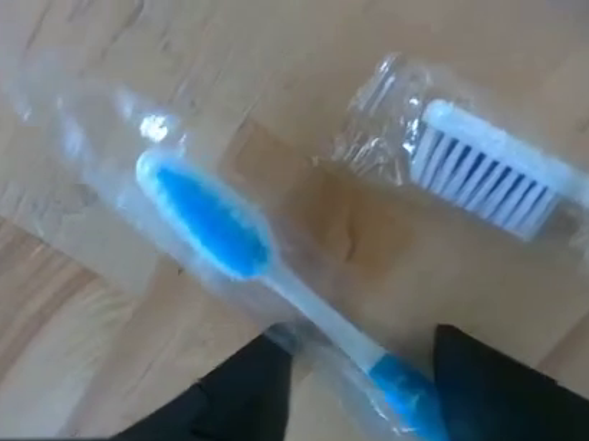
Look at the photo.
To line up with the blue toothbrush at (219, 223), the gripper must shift left.
